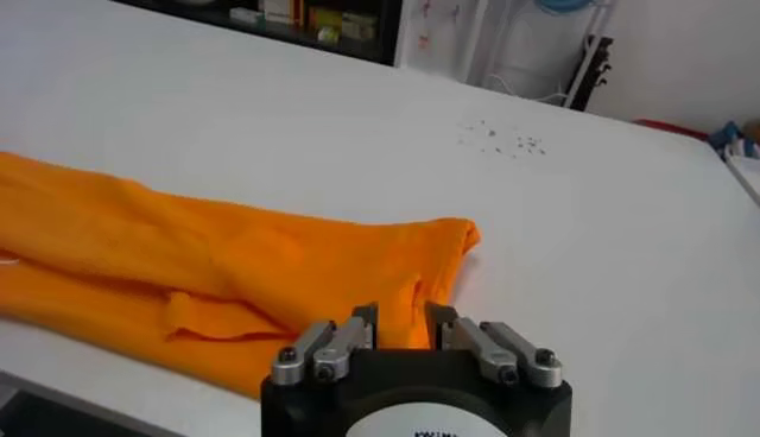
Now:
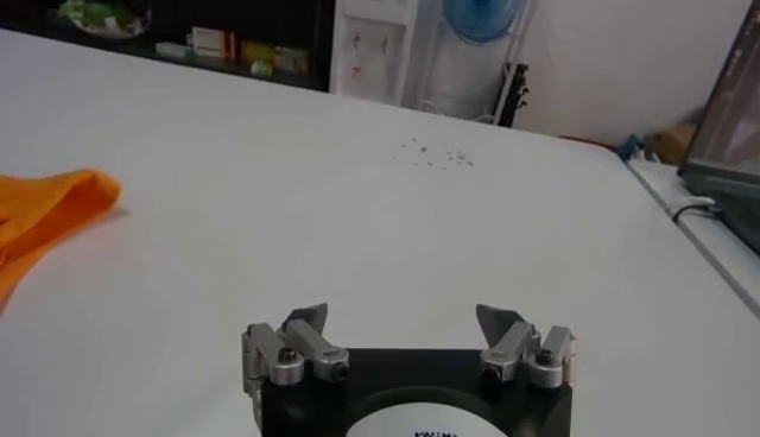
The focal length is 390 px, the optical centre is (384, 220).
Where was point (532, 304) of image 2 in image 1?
[598, 315]
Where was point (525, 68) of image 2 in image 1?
[609, 42]
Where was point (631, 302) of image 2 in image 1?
[714, 323]
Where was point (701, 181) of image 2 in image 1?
out of view
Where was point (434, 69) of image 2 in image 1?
[506, 41]
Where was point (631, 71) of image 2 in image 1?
[741, 47]
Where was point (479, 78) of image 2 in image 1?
[555, 52]
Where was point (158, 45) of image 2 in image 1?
[232, 11]
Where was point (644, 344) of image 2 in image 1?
[727, 375]
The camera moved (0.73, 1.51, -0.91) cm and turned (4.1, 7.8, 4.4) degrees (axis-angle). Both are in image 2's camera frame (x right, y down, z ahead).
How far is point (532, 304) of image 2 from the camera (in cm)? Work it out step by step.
Match in image 1: (598, 315)
Lens distortion: small
Without the rotation = (598, 315) rotated by (-4.1, -7.8, -4.4) degrees = (544, 324)
Disparity in y = 324 - 304 = 20 px
Pixels from centre = 324 - 220 = 104 px
Depth = (focal length · move down - pixels from centre · move ahead) / disparity = (390 · 1.51 - 104 · (-0.91)) / 20 = (588.9 - (-94.64)) / 20 = 683.54 / 20 = 34.2 cm
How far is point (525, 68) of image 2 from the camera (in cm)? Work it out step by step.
Match in image 1: (609, 42)
Lens distortion: small
Without the rotation = (609, 42) rotated by (-4.1, -7.8, -4.4) degrees = (526, 71)
Disparity in y = 71 - 68 = 3 px, too small to triangulate
Depth by eye ≈ 174.5 cm
